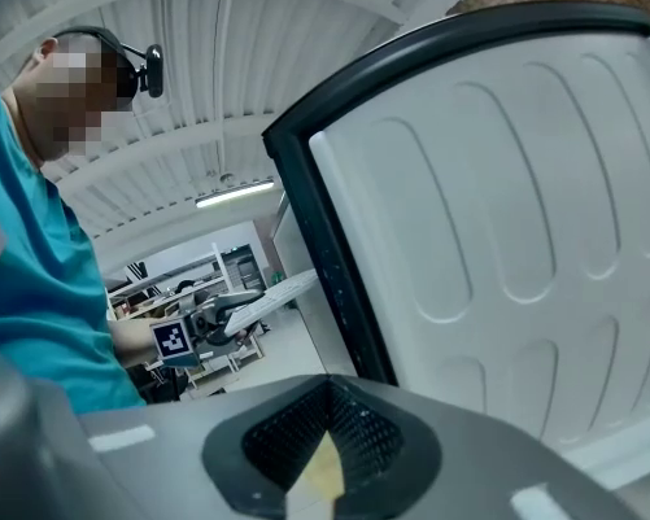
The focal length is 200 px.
Work out how far the point at (264,414) is from the camera's viewpoint. Measure in cm.
Answer:
That's 5.9 cm.
Estimate how far from the lens the point at (361,381) is. Measure in cm.
Answer:
It's roughly 8.8 cm from the lens.
Between the point at (280,444) and the point at (304,415), what's the distance? Measure in cm.
Answer:
I get 1.7 cm.
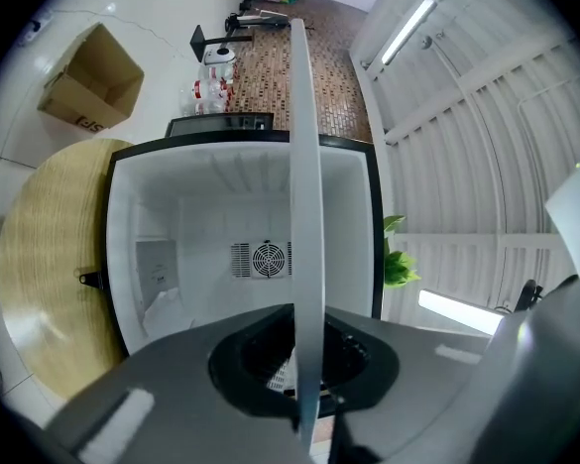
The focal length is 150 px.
Work out how far the point at (319,202) is from the camera's viewpoint. Measure in cm.
Answer:
That's 7.1 cm.
Estimate how far from the lens the point at (305,317) is. Measure in cm.
Answer:
It's roughly 6.8 cm from the lens.
Between the point at (336,323) and the point at (305,317), what's the distance? Measure in cm.
Answer:
I get 1.7 cm.
